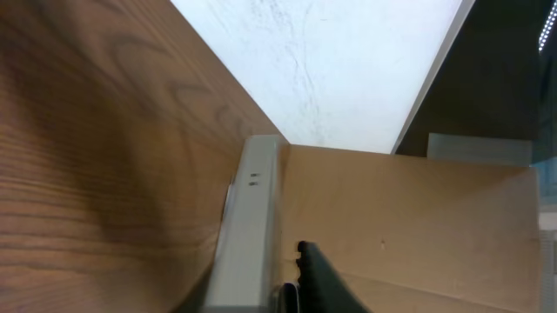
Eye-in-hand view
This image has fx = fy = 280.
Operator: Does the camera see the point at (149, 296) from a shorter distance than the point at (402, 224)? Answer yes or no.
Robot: yes
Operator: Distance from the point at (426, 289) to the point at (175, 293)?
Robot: ~72.8 centimeters
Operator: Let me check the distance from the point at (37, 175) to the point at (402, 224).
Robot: ~90.1 centimeters
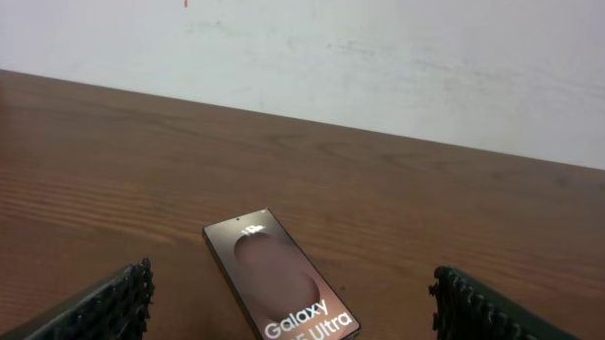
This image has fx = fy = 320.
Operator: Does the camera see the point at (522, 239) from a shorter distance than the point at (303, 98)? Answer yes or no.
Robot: yes
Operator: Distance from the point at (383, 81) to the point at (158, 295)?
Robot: ~48.9 centimeters
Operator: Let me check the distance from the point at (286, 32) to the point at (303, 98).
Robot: ~11.9 centimeters
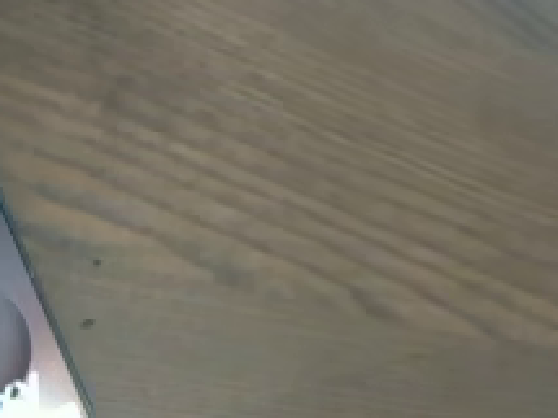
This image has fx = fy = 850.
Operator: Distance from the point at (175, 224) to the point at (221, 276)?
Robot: ~3.4 centimeters
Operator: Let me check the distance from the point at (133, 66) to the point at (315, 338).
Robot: ~16.1 centimeters
